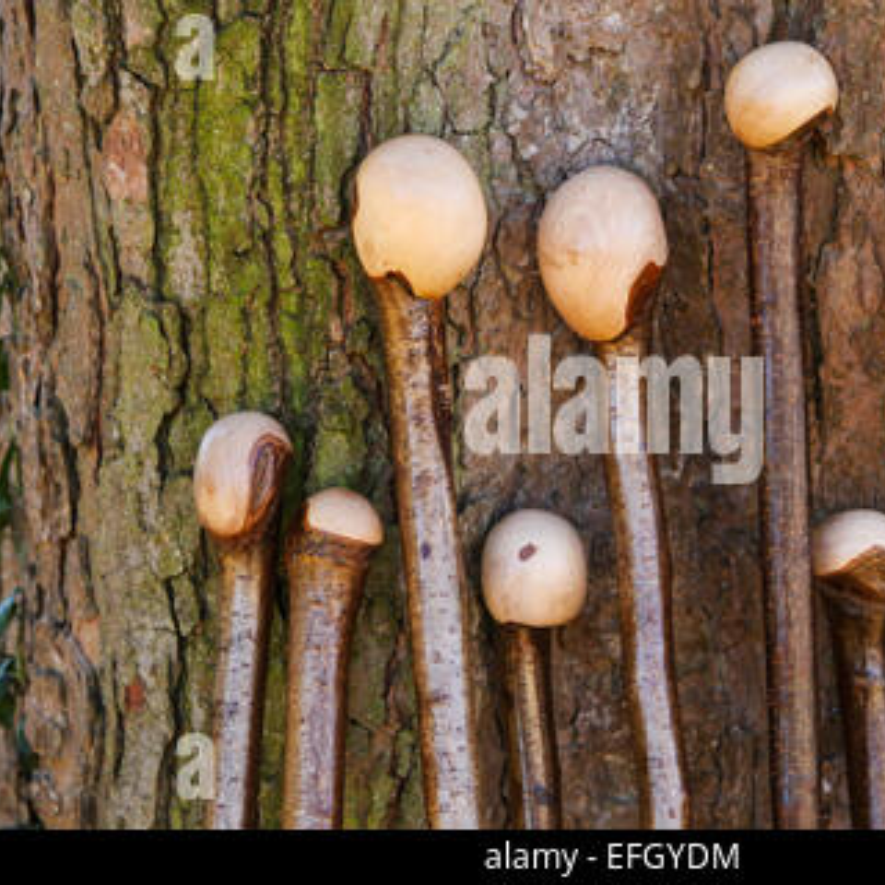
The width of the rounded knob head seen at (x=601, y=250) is 4.5 cm.
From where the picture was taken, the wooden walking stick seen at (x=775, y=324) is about 71.7 cm away.
